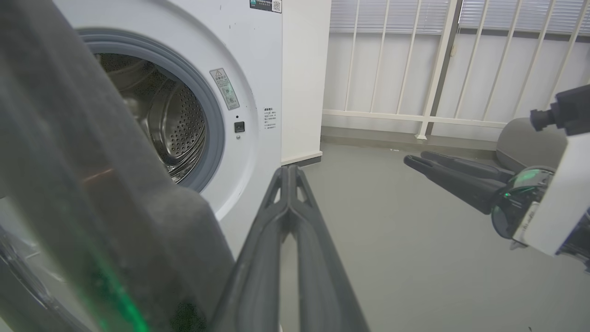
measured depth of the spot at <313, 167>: 5 ft
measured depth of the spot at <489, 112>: 5 ft
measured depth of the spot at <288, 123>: 4 ft
